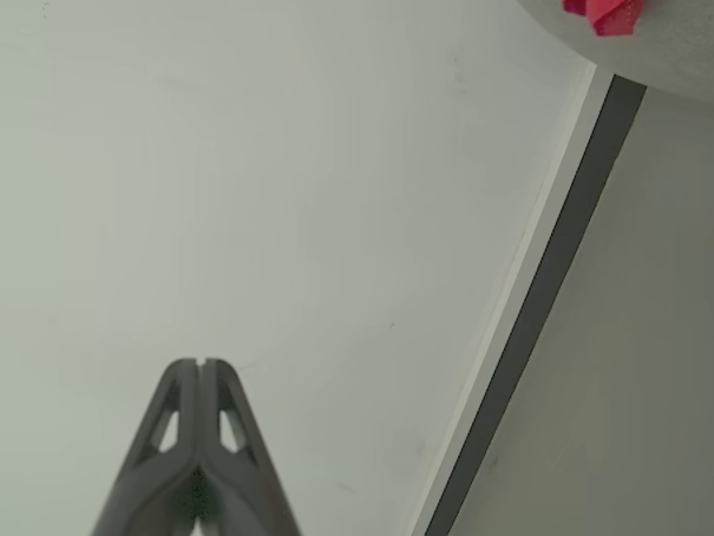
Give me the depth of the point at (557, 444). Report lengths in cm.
76.3 centimeters
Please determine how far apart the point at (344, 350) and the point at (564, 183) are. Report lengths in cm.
30.7 centimeters
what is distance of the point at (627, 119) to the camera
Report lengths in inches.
28.3 inches
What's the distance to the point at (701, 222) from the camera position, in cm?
63.6 centimeters
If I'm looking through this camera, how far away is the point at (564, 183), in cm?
72.0 centimeters
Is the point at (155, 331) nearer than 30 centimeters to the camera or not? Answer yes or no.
No
